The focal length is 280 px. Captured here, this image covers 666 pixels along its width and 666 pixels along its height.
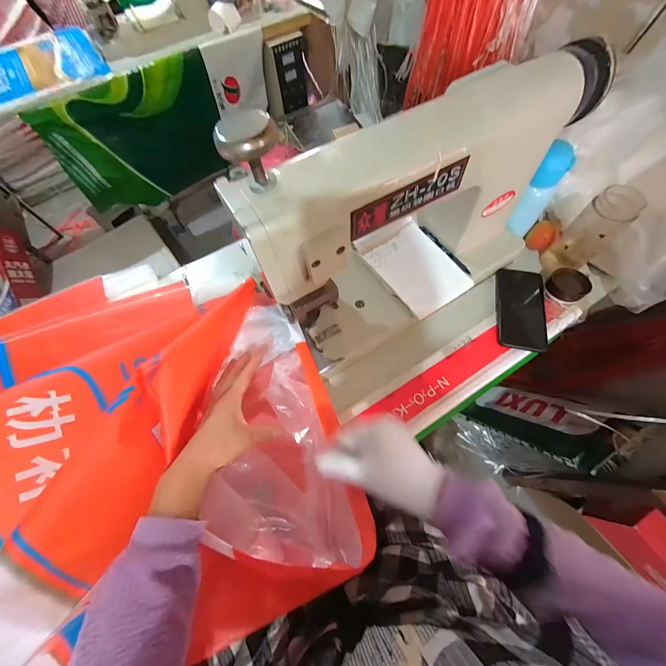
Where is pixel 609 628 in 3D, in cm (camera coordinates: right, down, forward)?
(20.7, 22.1, 21.0)

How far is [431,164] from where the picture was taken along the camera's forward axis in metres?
0.31

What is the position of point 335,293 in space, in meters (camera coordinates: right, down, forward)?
(0.004, -0.061, 0.434)

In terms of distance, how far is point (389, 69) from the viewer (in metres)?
1.07

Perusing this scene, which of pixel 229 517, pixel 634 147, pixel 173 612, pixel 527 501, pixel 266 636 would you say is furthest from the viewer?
pixel 527 501

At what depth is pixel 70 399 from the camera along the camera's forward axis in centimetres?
34.9

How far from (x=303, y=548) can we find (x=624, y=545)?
0.77 m

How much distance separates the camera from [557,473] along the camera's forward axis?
0.75 metres

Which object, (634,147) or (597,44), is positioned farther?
(634,147)

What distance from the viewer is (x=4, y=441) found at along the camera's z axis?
1.013 feet

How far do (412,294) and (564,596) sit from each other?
386mm

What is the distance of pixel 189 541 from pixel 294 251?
31.0 cm

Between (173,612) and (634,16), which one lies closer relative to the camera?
(173,612)

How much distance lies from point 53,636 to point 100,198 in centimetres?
166.3

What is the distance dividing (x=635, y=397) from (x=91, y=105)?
78.17 inches

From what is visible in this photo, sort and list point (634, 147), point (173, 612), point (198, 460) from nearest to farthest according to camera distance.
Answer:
point (173, 612), point (198, 460), point (634, 147)

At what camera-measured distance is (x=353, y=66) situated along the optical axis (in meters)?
1.22

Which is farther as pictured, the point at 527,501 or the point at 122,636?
the point at 527,501

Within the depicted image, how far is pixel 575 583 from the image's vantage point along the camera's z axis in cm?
23.3

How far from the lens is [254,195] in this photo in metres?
0.27

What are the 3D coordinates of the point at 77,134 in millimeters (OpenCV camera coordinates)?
(-957, -743, 1053)

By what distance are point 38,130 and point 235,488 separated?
143.2 centimetres

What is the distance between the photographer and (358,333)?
0.47m
